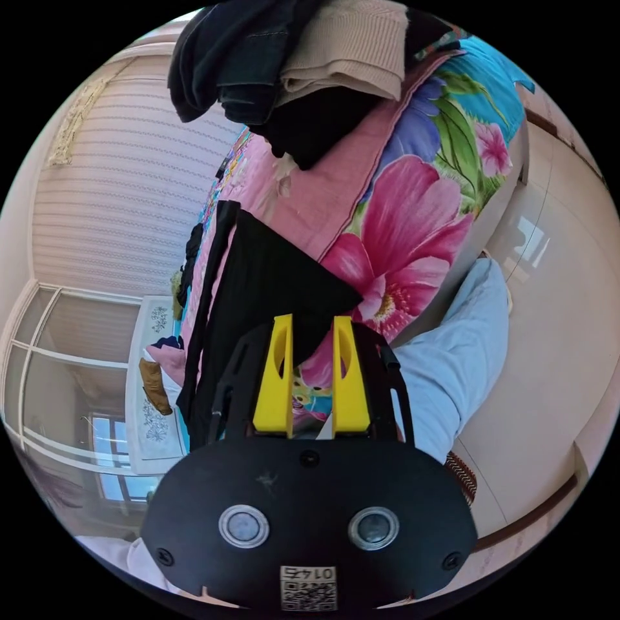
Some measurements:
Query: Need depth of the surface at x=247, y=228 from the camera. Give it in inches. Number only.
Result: 9.7
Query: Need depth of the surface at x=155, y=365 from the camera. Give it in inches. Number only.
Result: 28.9
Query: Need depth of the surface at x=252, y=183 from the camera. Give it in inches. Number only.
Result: 11.6
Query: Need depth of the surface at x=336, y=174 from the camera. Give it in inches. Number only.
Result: 5.5
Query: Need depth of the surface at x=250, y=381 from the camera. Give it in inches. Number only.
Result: 2.9
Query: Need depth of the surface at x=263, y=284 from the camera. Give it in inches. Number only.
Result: 8.1
